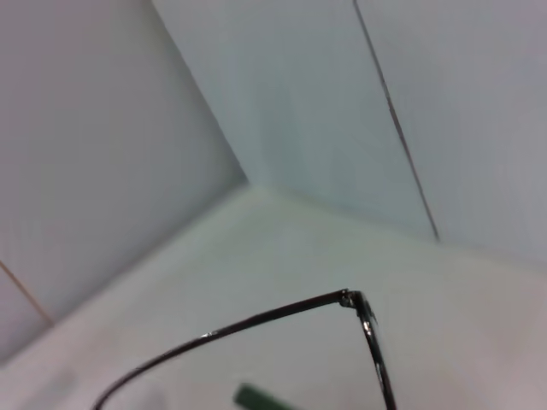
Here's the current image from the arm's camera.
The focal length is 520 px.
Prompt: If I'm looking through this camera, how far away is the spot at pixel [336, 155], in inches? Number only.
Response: 25.1

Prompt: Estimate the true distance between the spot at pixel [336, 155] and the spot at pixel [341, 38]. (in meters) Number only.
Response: 0.163

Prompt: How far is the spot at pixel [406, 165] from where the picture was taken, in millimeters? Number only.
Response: 552

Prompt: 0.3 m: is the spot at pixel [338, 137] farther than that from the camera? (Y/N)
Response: Y

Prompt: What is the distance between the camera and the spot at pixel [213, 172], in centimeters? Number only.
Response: 82.5

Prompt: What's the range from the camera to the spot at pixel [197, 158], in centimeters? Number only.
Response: 80.4

